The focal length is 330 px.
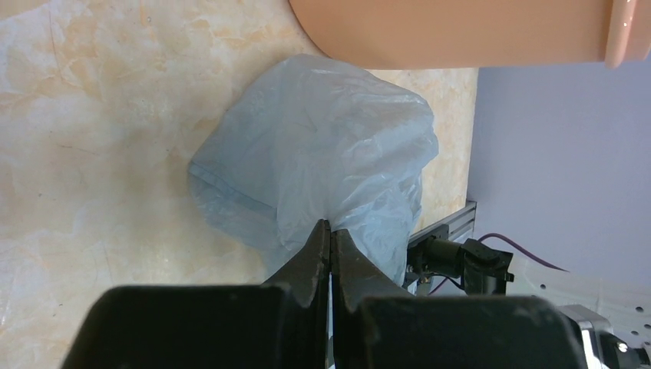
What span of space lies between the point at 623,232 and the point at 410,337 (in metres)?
0.868

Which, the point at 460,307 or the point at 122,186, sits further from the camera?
the point at 122,186

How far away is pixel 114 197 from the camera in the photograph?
0.681 feet

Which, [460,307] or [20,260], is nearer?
[460,307]

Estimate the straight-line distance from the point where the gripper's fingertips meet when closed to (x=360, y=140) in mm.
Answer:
45

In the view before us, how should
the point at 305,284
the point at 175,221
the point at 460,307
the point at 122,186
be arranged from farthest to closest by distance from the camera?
the point at 175,221 > the point at 122,186 > the point at 305,284 > the point at 460,307

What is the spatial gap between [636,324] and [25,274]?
0.598 m

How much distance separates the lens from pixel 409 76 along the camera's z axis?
1.602 feet

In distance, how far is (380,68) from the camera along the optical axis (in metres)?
0.326

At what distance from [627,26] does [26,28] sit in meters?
0.313

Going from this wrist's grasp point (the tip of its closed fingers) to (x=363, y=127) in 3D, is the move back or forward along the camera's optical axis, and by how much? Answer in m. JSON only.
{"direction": "forward", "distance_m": 0.020}

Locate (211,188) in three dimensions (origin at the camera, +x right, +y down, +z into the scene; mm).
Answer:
(-89, 3, 248)

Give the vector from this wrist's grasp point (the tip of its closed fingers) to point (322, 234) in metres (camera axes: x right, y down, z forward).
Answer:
(-0.003, -0.001, -0.027)

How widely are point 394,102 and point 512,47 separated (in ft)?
0.337

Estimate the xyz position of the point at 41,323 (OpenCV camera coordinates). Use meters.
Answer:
(-0.165, 0.079, 0.188)

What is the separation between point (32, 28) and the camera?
0.551 ft

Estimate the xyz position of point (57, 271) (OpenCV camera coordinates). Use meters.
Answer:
(-0.159, 0.050, 0.190)

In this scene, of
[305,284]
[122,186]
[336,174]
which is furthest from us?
[122,186]

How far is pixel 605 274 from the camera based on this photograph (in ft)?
2.277

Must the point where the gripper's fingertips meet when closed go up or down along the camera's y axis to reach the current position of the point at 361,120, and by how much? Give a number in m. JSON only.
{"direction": "up", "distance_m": 0.053}

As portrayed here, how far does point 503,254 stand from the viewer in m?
0.519

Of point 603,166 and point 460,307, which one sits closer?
point 460,307

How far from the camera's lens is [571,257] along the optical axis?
0.729 m

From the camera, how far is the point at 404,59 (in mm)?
289

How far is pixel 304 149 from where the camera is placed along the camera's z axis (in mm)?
172

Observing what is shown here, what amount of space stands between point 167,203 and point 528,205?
2.594ft

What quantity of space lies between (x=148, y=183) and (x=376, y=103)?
0.524 feet
